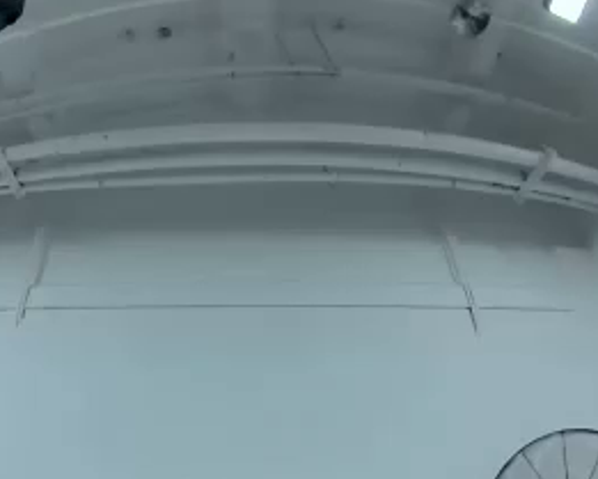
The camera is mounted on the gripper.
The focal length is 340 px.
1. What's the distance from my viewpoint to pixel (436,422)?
In camera coordinates, pixel (436,422) has a depth of 153.2 centimeters.
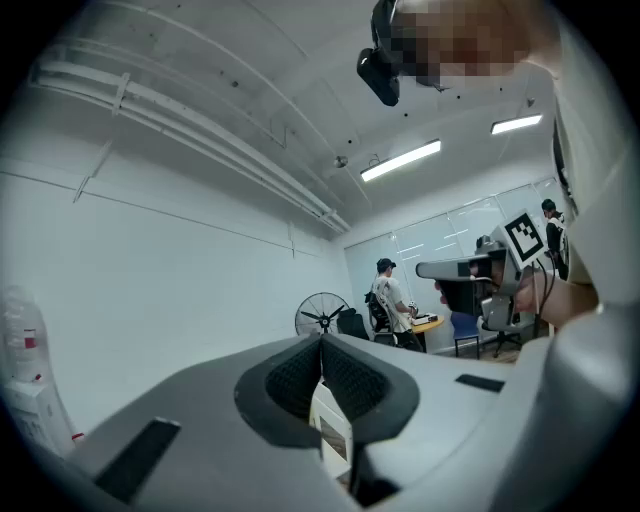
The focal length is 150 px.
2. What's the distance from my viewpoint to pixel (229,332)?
In camera coordinates, pixel (229,332) has a depth of 115.3 centimeters.
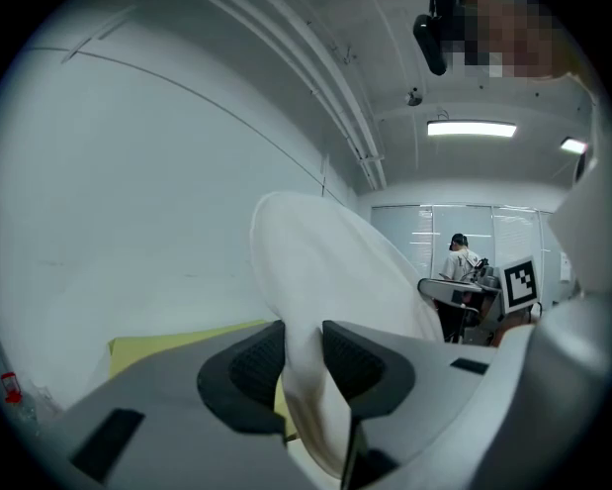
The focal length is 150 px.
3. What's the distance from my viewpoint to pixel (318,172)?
In camera coordinates, pixel (318,172) has a depth of 167.5 centimeters.
